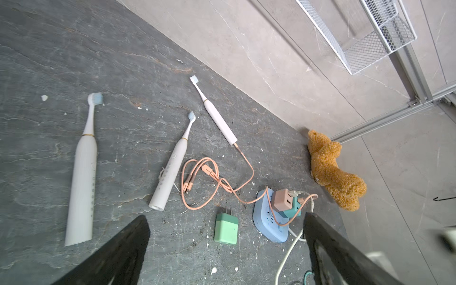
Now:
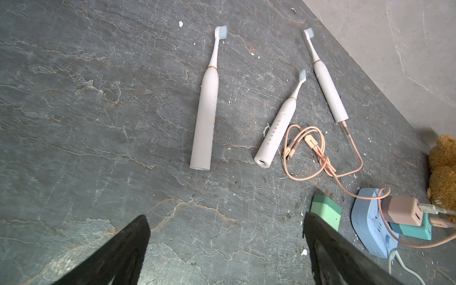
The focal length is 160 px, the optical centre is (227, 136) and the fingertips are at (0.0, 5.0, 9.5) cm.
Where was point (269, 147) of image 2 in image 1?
[160, 191]
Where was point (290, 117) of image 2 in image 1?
[182, 156]
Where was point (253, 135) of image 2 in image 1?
[147, 184]
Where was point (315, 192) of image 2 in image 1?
[218, 211]
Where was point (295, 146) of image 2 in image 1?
[192, 179]
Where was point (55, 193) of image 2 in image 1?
out of view
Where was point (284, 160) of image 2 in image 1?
[182, 196]
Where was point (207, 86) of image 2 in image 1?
[80, 155]
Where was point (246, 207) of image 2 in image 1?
[146, 256]
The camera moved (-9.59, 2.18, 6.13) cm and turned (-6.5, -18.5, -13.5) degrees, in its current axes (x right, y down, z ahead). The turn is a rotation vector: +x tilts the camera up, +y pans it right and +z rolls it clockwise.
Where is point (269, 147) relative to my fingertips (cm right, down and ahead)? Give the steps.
Same point in image 1: (160, 191)
Lens distortion: small
With the camera's turn undone = (160, 191) rotated by (6.5, 18.5, 13.5) degrees = (208, 158)
Disparity in x = 208 - 269 = -61 px
Pixels from centre = 208 - 227 = -19 px
Depth = (focal length * move right - pixels from centre * move ahead) / disparity = (160 * (-9.59) - (-19) * 6.13) / (-61) = (-1534.4 - (-116.47)) / (-61) = -1417.93 / (-61) = 23.2 cm
Right of the camera = (x - centre x) * depth / focal length = (269 - 227) * 23.2 / 160 = 6.1 cm
Down from the camera = (y - centre y) * depth / focal length = (147 - 136) * 23.2 / 160 = 1.6 cm
From the fingertips = (right, down, depth) - fingertips = (6.1, 1.6, 23.2) - (0.0, 5.0, 9.5) = (6.1, -3.4, 13.7) cm
Is that point where the fingertips would close? no
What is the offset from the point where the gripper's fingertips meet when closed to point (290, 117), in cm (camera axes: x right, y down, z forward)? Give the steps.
Same point in image 1: (182, 156)
Lens distortion: small
With the camera's turn undone = (182, 156) rotated by (6.5, 18.5, 13.5) degrees = (233, 133)
Disparity in x = 233 - 290 = -57 px
Pixels from centre = 233 - 227 = 6 px
Depth = (focal length * move right - pixels from centre * move ahead) / disparity = (160 * (-9.59) - 6 * 6.13) / (-57) = (-1534.4 - 36.78) / (-57) = -1571.18 / (-57) = 27.6 cm
Right of the camera ≈ 10.9 cm
Down from the camera ≈ -3.0 cm
From the fingertips = (right, down, depth) - fingertips = (10.9, -3.0, 27.6) - (0.0, 5.0, 9.5) = (10.9, -8.0, 18.1) cm
Is that point where the fingertips would close? no
